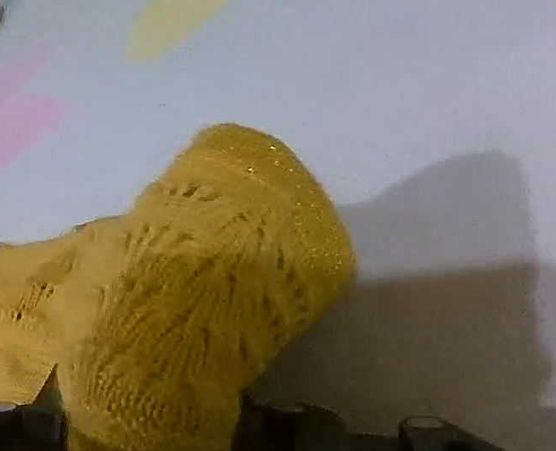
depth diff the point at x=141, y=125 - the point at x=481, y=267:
12.6 centimeters.
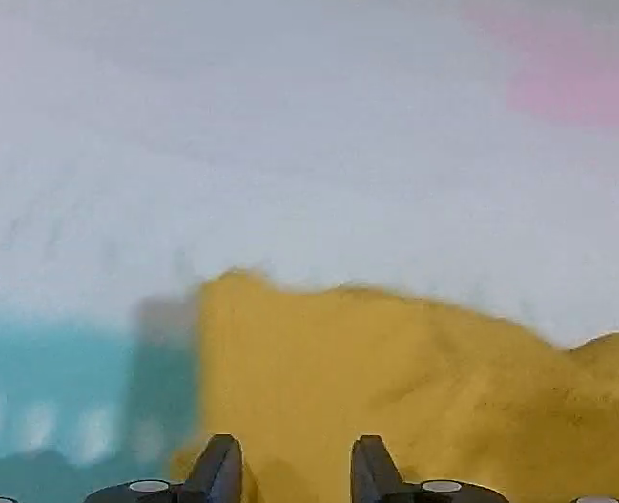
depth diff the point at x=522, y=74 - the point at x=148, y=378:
25.9 centimeters.
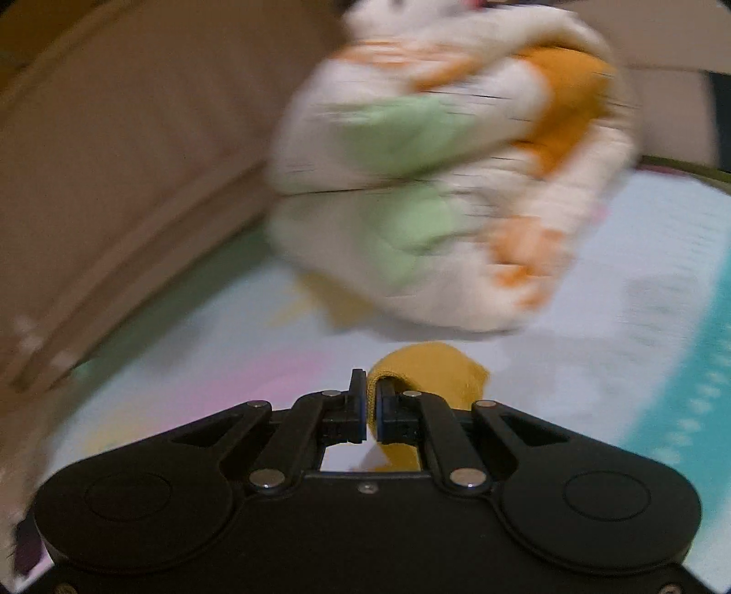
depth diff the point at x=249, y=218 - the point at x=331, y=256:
59.4 centimeters.
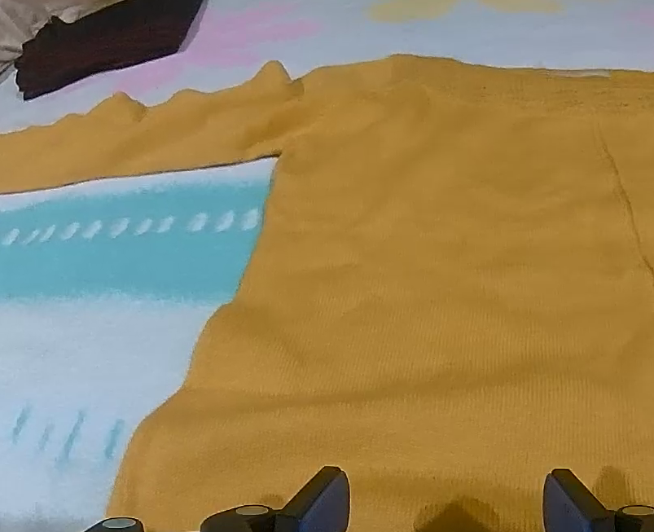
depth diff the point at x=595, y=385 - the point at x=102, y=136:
-20.9 centimeters.
